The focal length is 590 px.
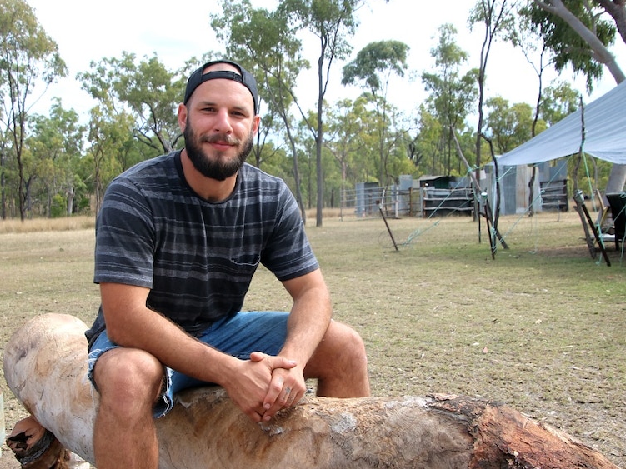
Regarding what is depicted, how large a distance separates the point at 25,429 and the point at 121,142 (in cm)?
3414

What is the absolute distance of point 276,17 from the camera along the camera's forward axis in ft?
71.7

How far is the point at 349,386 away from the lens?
2004 mm

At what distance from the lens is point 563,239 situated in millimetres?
12172

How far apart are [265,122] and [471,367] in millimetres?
32448

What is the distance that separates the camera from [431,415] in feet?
4.55

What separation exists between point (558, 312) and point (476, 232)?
11307mm

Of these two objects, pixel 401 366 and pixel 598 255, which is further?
pixel 598 255

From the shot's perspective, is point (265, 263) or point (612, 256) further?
point (612, 256)

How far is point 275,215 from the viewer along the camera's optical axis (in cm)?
208

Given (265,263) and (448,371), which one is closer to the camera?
(265,263)

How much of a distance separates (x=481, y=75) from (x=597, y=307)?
15.0 metres

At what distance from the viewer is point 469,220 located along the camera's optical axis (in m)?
24.2

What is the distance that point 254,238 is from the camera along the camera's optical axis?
204cm

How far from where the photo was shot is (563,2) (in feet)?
48.9

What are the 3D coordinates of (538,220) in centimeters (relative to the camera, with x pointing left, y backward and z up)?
(-803, -2110, 51)

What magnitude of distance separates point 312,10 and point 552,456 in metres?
21.8

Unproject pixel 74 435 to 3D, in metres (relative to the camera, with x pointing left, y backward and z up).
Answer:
(0.84, -2.10, -0.71)

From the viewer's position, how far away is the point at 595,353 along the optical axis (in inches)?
151

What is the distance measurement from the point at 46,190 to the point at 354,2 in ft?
106

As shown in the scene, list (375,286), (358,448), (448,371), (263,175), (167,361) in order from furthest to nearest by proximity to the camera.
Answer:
1. (375,286)
2. (448,371)
3. (263,175)
4. (167,361)
5. (358,448)

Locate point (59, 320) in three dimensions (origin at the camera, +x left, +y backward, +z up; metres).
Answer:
(1.15, -2.70, -0.39)

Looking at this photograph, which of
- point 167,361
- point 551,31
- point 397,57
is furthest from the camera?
point 397,57
